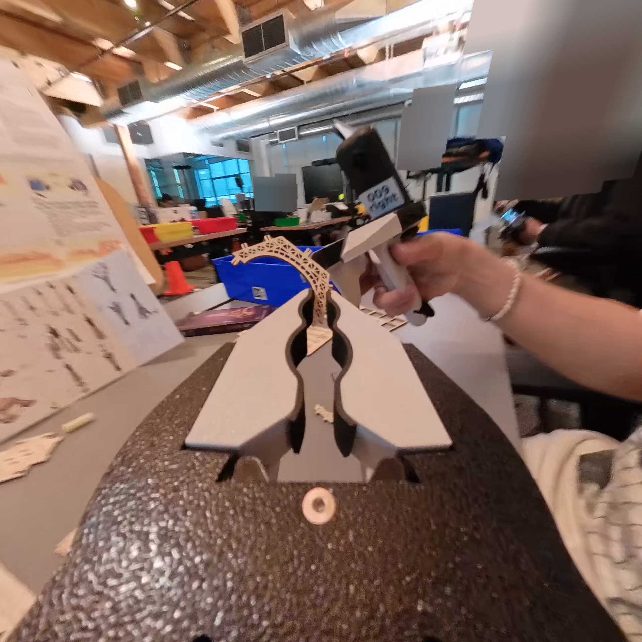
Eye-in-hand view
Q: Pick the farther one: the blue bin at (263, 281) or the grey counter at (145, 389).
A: That's the blue bin.
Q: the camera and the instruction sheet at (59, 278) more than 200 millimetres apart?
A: Yes.
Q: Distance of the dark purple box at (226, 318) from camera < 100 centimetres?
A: Yes.
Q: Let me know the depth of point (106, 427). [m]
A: Roughly 0.303 metres from the viewpoint.
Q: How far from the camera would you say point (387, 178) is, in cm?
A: About 27.2 centimetres from the camera.
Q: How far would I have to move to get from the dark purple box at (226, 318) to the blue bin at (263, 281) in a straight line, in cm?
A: Looks like 12.1 centimetres.
